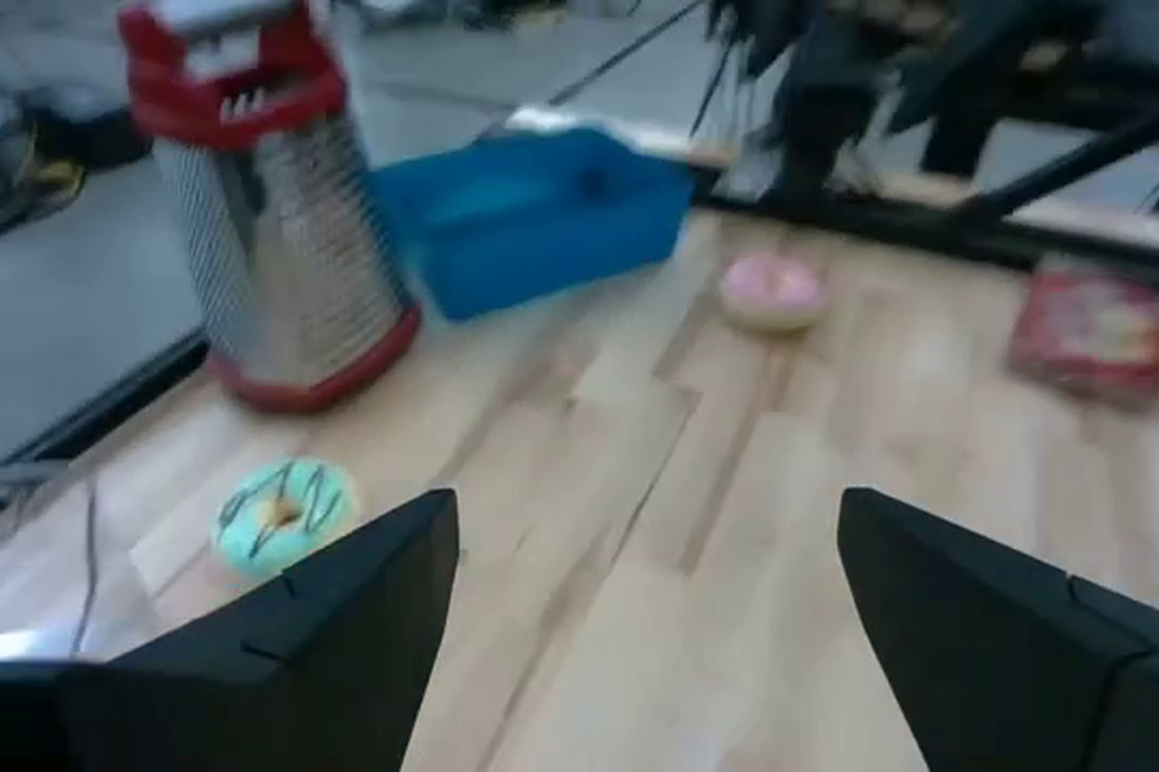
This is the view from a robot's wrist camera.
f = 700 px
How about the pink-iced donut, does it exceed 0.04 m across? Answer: Yep.
